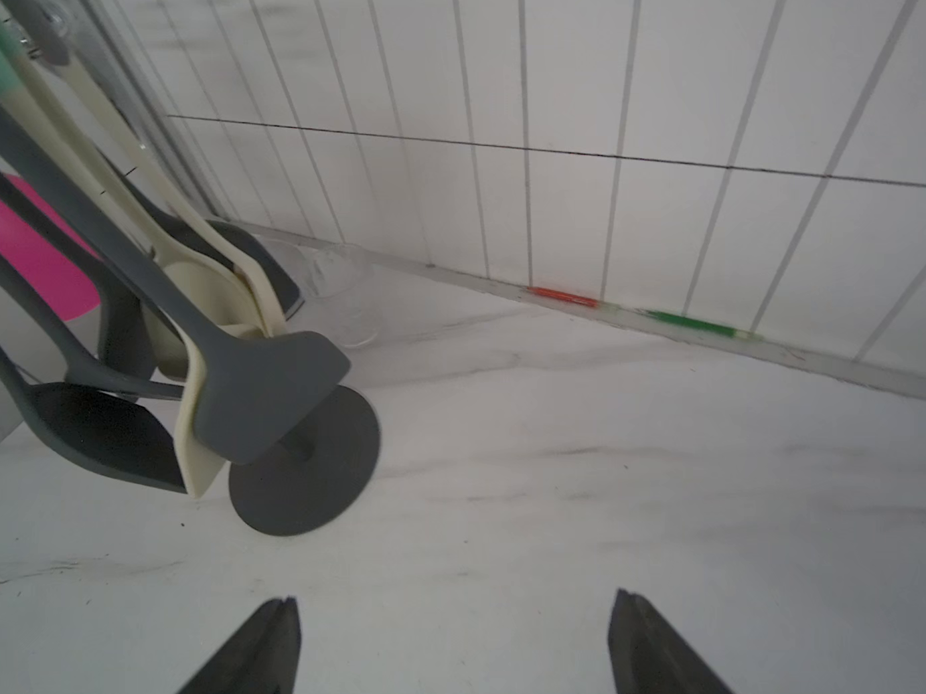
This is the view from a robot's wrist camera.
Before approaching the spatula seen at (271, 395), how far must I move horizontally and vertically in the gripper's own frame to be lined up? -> To center the spatula seen at (271, 395) on the tool axis, the gripper moves 106 mm left and 43 mm down.
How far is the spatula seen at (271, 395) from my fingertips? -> The distance separating the spatula seen at (271, 395) from the fingertips is 199 mm.
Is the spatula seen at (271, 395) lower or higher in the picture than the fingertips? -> The spatula seen at (271, 395) is higher in the picture.
